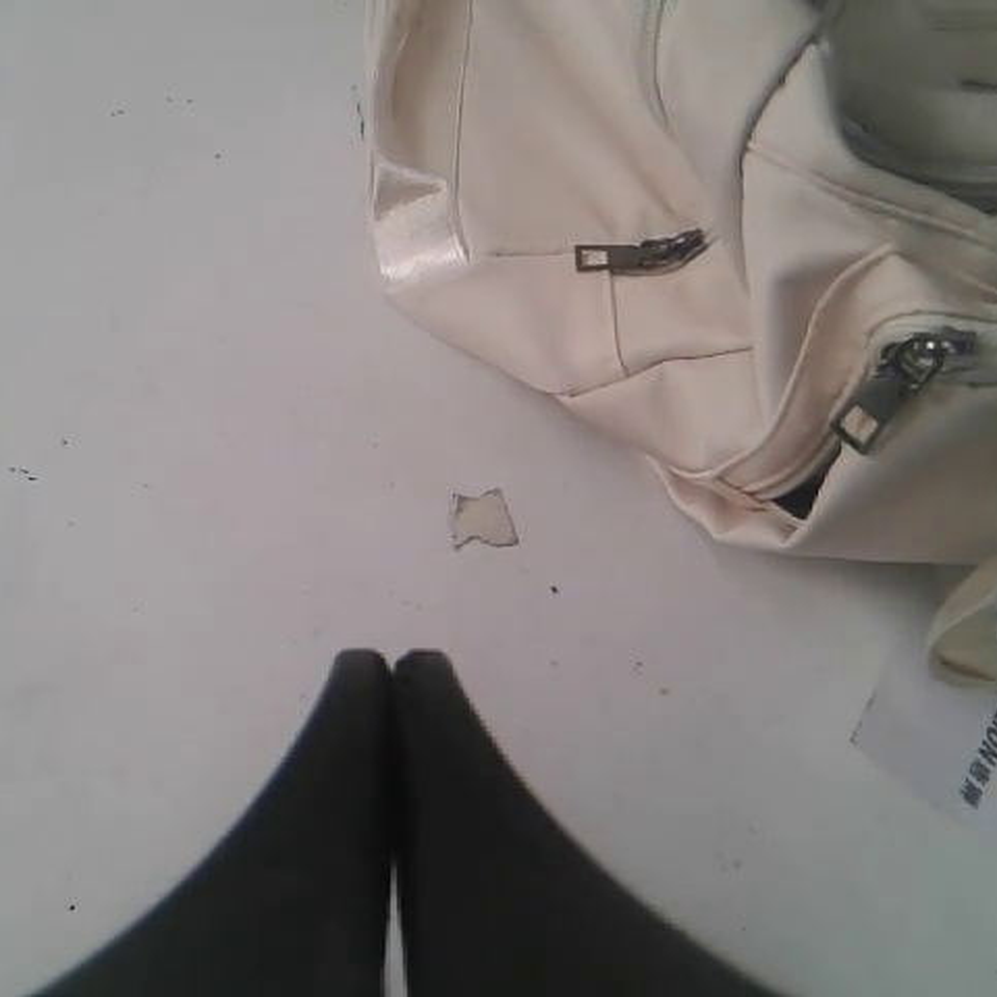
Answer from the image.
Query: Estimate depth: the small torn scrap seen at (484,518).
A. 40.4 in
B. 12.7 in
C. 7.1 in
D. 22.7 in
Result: B
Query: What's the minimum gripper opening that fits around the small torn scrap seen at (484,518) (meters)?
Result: 0.020 m
